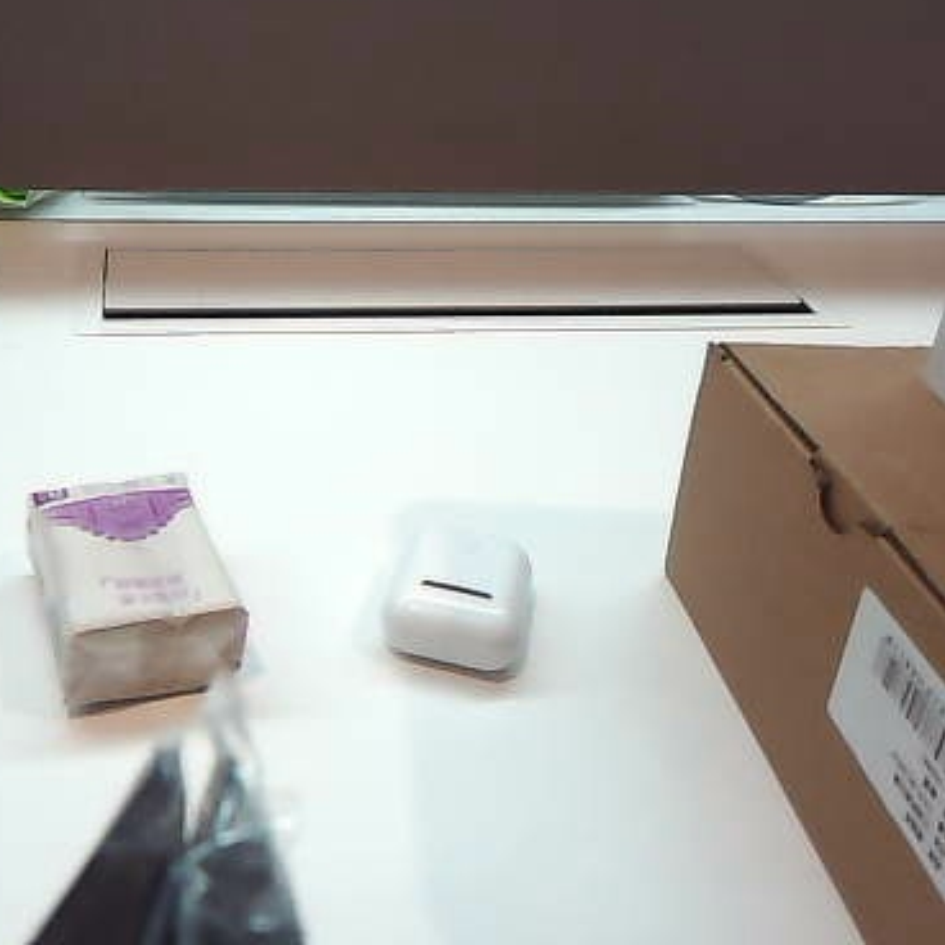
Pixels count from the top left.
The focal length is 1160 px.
Relative to the gripper, the tissue pack is on the left.
Relative to the end effector, the small white case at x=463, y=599 falls on the right.
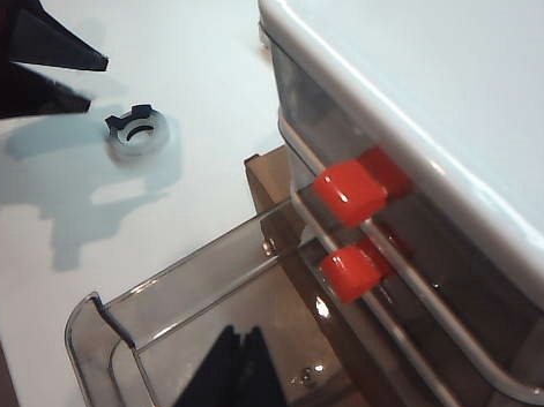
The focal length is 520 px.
Relative to the gripper, the tape at x=139, y=133 is on the left.
